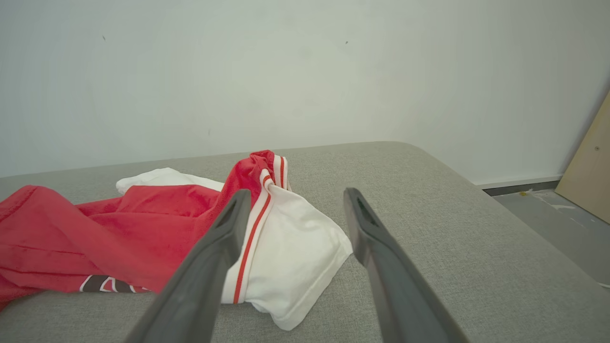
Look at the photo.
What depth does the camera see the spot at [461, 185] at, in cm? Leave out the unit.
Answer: 37.3
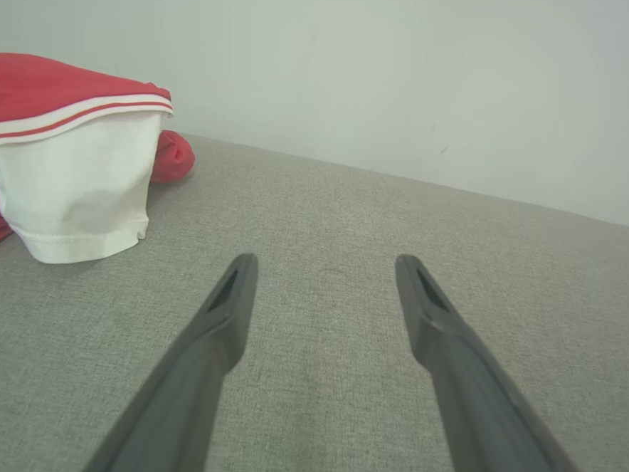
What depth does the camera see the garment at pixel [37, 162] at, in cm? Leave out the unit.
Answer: 20.6
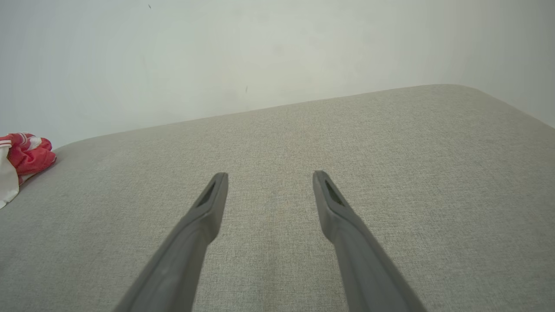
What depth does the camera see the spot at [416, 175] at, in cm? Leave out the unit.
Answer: 22.7
